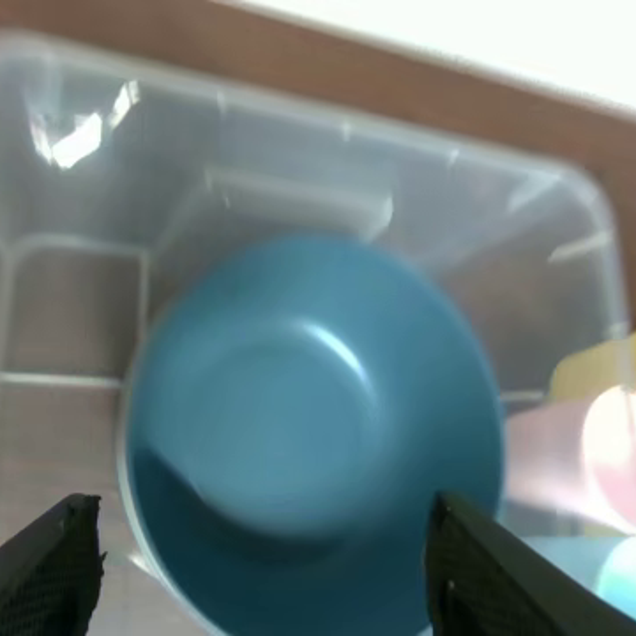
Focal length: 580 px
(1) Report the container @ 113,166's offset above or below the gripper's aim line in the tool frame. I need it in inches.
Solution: up: 1.0 inches
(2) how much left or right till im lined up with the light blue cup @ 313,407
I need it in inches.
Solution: right: 1.4 inches
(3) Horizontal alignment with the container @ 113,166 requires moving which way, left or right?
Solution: left
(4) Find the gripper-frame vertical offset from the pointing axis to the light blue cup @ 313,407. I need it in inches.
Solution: down: 4.1 inches
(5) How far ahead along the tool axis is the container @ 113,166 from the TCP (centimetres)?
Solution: 16.2 centimetres
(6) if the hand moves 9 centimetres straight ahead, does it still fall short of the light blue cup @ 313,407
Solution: yes
